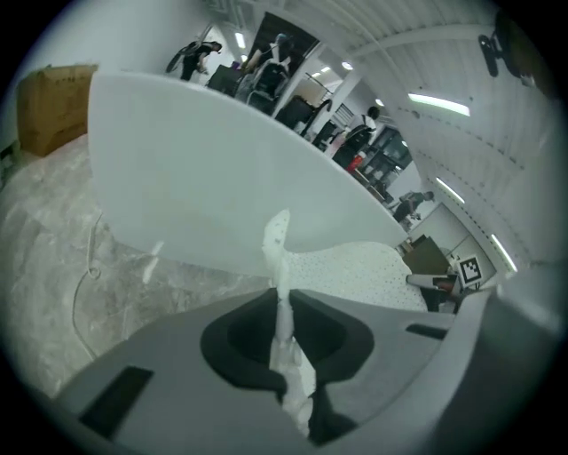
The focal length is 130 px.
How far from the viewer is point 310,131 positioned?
2.222 metres

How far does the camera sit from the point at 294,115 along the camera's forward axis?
8.268ft

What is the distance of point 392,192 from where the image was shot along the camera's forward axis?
5275mm

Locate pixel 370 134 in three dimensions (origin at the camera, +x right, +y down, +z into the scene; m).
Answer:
(1.285, -1.337, 1.527)

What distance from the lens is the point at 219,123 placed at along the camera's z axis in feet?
0.869

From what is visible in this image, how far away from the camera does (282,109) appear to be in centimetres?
247.3

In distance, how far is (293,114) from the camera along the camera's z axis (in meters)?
2.501

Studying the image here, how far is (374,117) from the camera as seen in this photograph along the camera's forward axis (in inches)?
55.54

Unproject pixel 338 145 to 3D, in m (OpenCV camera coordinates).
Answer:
(0.407, -0.587, 0.848)

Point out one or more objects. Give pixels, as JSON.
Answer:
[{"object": "mat", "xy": [280, 267]}]

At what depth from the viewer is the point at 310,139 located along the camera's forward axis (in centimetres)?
232.9
